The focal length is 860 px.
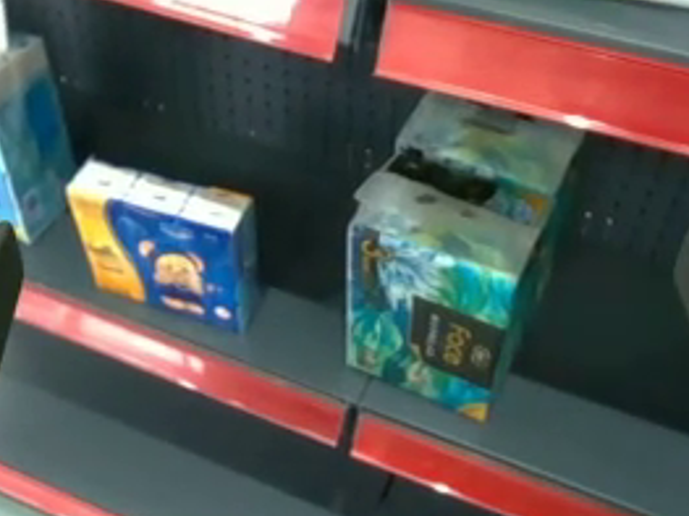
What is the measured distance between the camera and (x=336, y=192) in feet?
2.965

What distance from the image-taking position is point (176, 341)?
769mm

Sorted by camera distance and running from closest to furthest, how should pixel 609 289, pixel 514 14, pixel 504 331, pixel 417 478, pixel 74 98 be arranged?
pixel 514 14 → pixel 504 331 → pixel 417 478 → pixel 609 289 → pixel 74 98

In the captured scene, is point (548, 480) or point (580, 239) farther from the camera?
point (580, 239)

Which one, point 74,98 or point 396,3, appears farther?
point 74,98

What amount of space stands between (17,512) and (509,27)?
3.367ft

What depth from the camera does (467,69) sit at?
1.468 ft

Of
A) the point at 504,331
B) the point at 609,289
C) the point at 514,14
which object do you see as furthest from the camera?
the point at 609,289

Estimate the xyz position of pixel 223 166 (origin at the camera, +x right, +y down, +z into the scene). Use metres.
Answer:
(-0.132, -0.098, 0.925)

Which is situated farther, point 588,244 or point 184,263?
point 588,244

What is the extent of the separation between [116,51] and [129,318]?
34.1 centimetres

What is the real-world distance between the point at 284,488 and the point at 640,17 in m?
0.763

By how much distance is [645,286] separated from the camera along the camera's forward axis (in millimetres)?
836

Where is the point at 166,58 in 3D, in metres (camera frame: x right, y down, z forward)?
(-0.196, -0.216, 0.933)

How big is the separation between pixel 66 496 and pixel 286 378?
449mm

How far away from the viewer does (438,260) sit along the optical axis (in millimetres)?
616

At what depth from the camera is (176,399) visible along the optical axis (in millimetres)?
1124

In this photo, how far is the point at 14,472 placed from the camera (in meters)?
1.047

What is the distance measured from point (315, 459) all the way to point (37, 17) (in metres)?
0.627

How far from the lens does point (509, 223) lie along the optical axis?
0.626m

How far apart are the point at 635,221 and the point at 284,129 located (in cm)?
36.7

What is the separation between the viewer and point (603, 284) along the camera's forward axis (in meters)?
0.837

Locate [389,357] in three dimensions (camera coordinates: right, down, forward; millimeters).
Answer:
(35, 84, 718)
